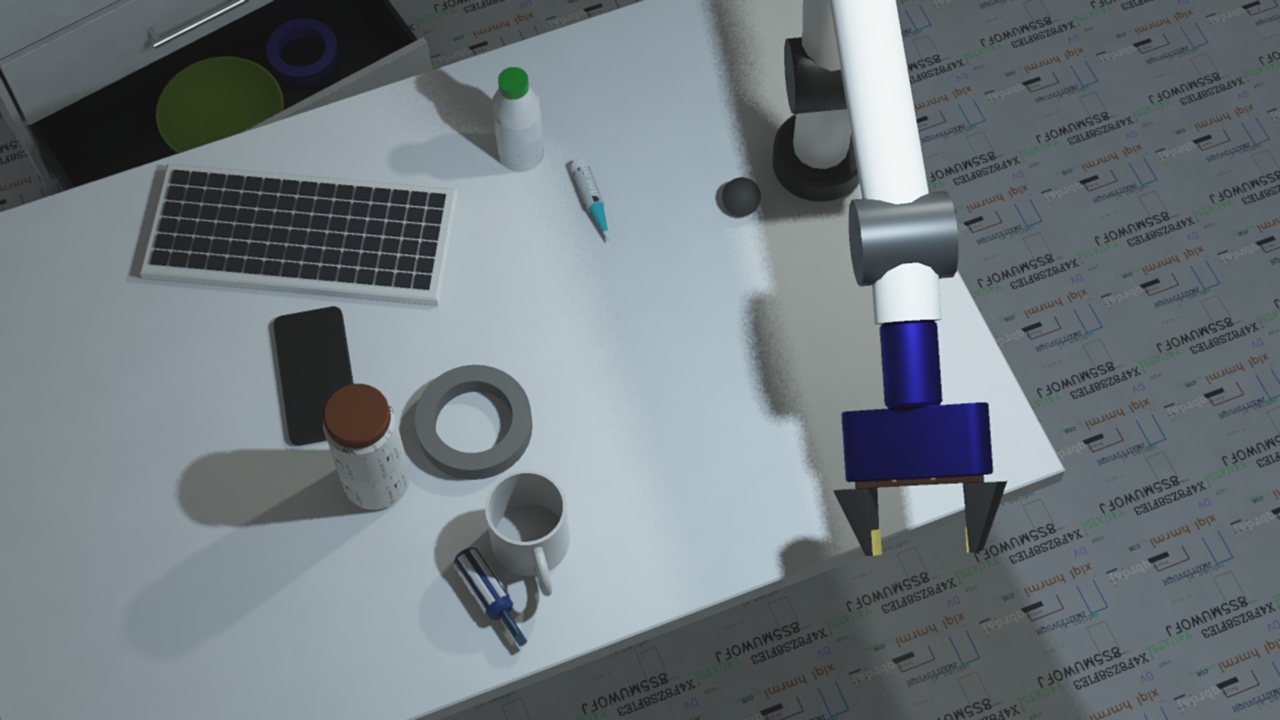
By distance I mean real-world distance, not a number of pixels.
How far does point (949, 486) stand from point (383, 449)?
53.8cm

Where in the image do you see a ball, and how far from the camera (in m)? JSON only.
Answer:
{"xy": [741, 196], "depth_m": 2.054}

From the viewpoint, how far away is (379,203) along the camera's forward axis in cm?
208.2

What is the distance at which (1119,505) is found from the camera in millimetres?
2919

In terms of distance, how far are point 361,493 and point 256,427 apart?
0.149 m

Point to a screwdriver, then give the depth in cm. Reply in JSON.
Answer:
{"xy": [487, 589], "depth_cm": 187.9}

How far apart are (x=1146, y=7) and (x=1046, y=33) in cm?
17.3

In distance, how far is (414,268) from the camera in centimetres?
204.7

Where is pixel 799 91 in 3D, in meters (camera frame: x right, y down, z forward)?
(0.151, -0.254, 1.937)

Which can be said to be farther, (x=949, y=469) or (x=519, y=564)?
(x=519, y=564)

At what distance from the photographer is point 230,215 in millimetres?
2073

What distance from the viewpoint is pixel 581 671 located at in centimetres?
281.5

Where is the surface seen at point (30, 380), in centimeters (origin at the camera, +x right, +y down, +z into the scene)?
(-59.7, 2.0, 201.0)

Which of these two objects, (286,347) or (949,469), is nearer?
(949,469)

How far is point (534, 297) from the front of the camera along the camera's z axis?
6.715 ft

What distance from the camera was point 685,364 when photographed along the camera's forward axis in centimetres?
201.2

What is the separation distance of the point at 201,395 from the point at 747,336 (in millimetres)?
538

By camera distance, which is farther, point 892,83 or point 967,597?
point 967,597

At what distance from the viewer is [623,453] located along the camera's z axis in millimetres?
1969
